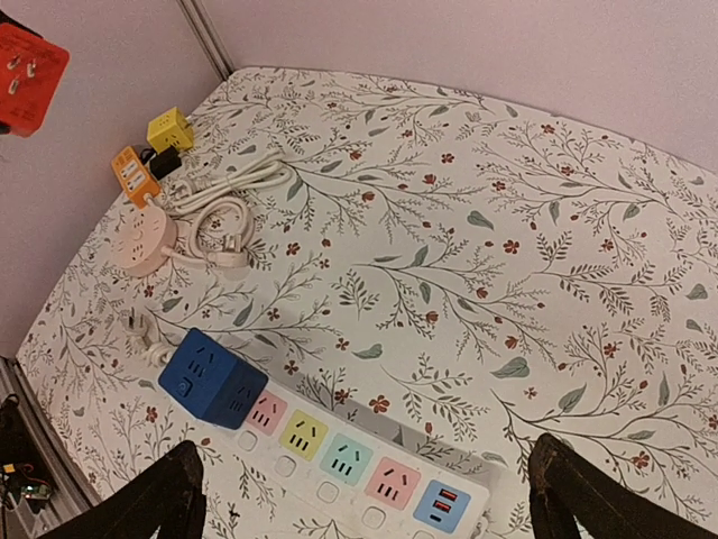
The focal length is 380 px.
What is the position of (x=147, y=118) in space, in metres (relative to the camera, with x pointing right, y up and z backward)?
(-0.406, 0.284, -0.615)

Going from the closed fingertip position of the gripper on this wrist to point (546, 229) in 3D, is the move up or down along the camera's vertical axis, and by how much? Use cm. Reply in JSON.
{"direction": "up", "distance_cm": 9.2}

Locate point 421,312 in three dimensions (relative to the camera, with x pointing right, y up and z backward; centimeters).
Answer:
(5.7, -4.2, -35.5)

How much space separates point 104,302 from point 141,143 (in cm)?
33.8

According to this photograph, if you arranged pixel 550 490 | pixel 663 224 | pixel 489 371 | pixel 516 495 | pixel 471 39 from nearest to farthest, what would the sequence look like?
1. pixel 550 490
2. pixel 516 495
3. pixel 489 371
4. pixel 663 224
5. pixel 471 39

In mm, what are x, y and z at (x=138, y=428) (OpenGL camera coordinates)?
(-249, -180, -355)

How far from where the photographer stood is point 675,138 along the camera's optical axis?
1.165 feet

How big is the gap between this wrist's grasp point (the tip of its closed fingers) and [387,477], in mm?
200

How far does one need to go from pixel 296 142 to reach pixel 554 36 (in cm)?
37.1

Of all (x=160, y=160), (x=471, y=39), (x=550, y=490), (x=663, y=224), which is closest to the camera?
(x=550, y=490)

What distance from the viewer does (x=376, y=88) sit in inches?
21.40

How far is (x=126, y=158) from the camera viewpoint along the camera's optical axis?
0.57 m

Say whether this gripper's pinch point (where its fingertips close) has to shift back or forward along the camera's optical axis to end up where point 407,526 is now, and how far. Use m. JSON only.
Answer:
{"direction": "forward", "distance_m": 0.146}

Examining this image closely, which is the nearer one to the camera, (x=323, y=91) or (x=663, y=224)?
(x=663, y=224)

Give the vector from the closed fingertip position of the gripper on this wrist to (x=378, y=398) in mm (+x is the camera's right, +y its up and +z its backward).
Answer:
(15, -62, -231)

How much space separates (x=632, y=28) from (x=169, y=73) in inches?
29.59

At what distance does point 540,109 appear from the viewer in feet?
1.49

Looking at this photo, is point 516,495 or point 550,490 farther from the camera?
point 516,495

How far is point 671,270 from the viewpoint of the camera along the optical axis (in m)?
0.31

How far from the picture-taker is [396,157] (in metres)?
0.46

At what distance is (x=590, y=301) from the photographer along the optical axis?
319 millimetres

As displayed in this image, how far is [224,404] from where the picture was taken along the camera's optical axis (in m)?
0.28

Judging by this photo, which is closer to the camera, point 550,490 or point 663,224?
point 550,490

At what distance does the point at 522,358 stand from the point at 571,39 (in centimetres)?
36.3

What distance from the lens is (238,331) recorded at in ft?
1.27

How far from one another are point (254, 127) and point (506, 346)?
0.48 metres

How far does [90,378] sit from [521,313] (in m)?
0.52
